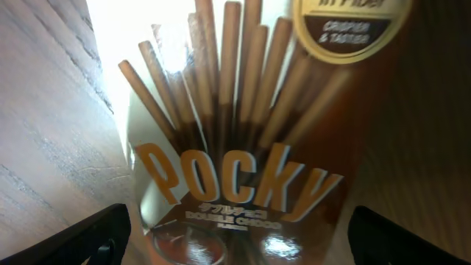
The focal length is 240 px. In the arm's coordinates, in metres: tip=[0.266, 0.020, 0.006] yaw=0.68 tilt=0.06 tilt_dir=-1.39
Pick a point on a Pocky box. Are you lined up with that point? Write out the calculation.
Pocky box: at (235, 147)
Where the gripper would land: (235, 217)
Error right in the image ≈ 0.000 m
Error up in the image ≈ 0.037 m
Image right, in the arm's axes = (cos(yaw), sin(yaw)) = (cos(0.68), sin(0.68)) = (0.778, 0.629)
Image up, in the arm's axes = (-sin(yaw), cos(yaw)) = (-0.629, 0.778)
Move = error right × image right + error up × image up = 0.000 × (0.778, 0.629) + 0.037 × (-0.629, 0.778) = (-0.023, 0.029) m
Target = tip + move = (0.266, 0.020) + (-0.023, 0.029) = (0.243, 0.049) m
Distance to move = √((-0.023)² + 0.029²) = 0.037 m
Lined up (within 0.02 m)? 0.037 ≥ 0.02, so no
